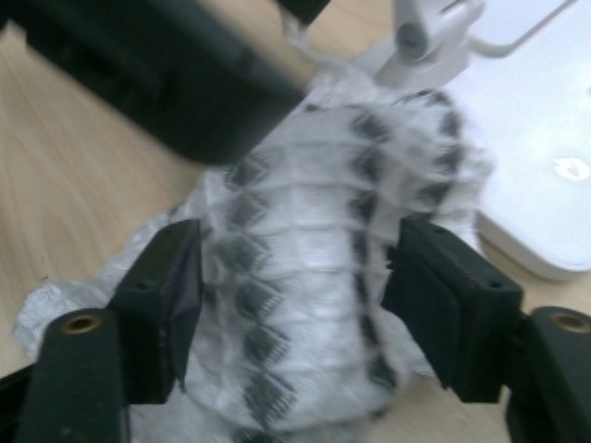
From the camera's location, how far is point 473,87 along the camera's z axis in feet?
0.584

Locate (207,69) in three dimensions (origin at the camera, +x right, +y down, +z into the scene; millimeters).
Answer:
(-14, -24, 63)

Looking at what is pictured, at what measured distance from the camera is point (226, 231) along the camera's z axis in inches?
3.97

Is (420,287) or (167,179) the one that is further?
(167,179)

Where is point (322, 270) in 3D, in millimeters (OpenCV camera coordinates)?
(6, 12, 101)

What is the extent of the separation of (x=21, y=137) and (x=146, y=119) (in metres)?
0.136

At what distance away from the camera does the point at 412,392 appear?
0.412 feet

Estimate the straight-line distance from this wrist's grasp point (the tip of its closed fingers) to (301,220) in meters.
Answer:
0.012

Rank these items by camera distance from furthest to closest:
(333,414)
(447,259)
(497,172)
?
(497,172)
(333,414)
(447,259)

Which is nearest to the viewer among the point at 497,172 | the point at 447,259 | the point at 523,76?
the point at 447,259

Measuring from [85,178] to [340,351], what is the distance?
12.3cm

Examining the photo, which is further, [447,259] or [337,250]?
[337,250]

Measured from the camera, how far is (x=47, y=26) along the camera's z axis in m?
0.060

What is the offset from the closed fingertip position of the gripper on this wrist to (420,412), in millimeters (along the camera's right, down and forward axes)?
(37, 51, 10)

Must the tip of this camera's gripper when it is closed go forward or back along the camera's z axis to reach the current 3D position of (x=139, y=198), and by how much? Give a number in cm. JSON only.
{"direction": "forward", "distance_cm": 4.2}

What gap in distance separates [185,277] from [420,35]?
126 mm

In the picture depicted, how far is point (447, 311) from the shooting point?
72mm

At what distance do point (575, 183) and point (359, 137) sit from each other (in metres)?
0.102

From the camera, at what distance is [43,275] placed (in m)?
0.135

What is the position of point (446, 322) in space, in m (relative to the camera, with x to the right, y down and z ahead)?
(0.026, 0.018, 0.072)

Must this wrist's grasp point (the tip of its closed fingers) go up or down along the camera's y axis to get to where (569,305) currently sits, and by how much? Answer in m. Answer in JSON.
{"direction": "down", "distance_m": 0.023}

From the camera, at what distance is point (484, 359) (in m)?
0.066

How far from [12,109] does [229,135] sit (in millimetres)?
161

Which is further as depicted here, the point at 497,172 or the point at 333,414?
the point at 497,172

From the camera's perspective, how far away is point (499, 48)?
0.619ft

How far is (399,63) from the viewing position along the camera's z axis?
162 millimetres

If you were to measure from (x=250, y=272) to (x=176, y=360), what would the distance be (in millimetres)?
35
